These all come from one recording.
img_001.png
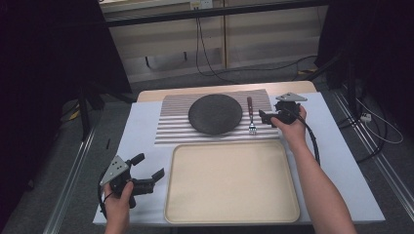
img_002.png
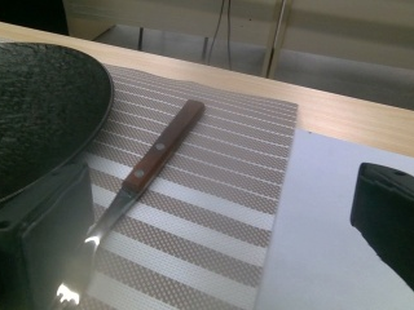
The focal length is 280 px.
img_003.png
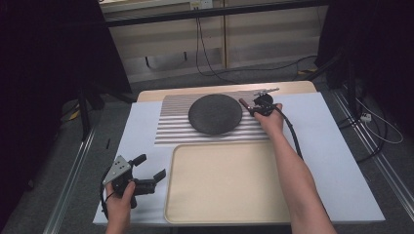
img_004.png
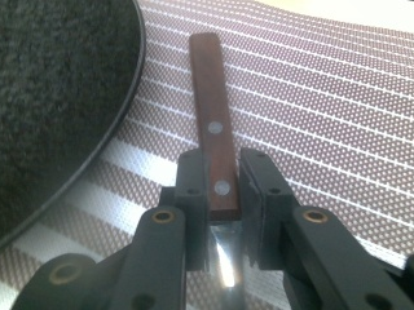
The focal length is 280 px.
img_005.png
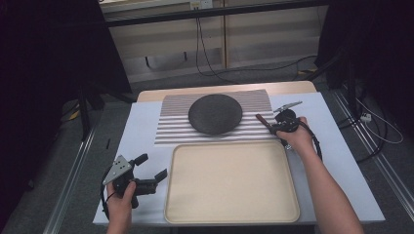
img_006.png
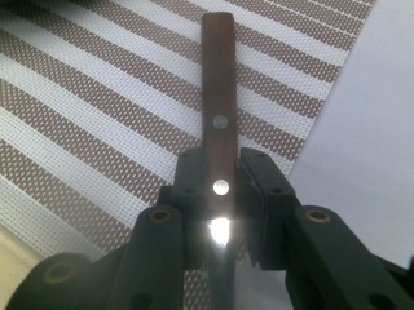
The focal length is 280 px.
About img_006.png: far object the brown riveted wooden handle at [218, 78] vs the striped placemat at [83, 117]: The striped placemat
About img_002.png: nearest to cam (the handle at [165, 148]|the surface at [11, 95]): The handle at [165, 148]
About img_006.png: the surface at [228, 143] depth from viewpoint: 9.1 cm
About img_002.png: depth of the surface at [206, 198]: 17.4 cm
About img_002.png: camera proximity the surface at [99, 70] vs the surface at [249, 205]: The surface at [249, 205]
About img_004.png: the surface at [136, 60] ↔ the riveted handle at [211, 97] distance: 3.8 cm
